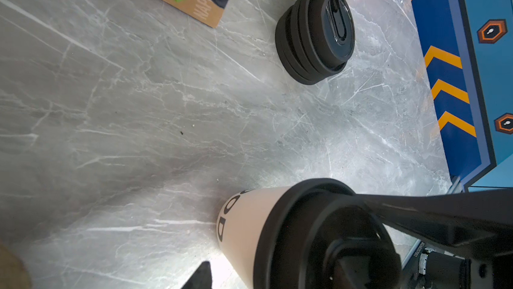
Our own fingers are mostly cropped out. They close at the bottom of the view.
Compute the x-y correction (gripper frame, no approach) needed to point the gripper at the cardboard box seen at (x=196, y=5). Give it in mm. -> left by 63 / up by 118
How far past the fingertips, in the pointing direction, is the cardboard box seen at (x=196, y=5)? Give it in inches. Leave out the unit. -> 6.0
